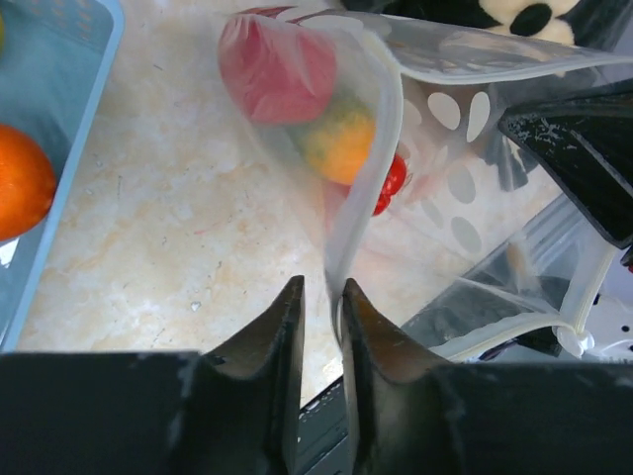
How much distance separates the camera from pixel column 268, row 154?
approximately 37.2 cm
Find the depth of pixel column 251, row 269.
approximately 37.5 cm
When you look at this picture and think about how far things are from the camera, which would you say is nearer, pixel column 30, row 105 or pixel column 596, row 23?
pixel column 30, row 105
